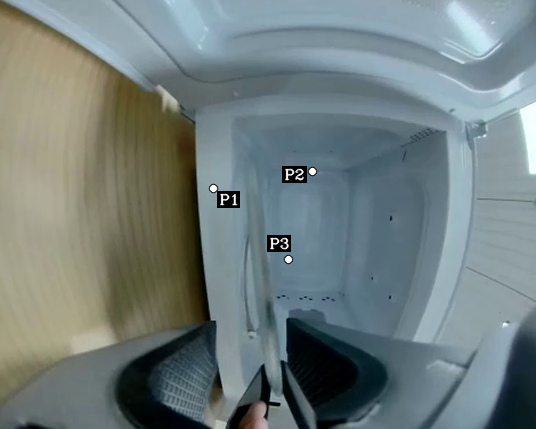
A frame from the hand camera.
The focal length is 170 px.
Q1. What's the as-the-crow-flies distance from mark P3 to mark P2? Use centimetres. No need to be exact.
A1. 21

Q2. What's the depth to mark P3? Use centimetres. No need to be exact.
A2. 40

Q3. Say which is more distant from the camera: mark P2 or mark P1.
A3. mark P2

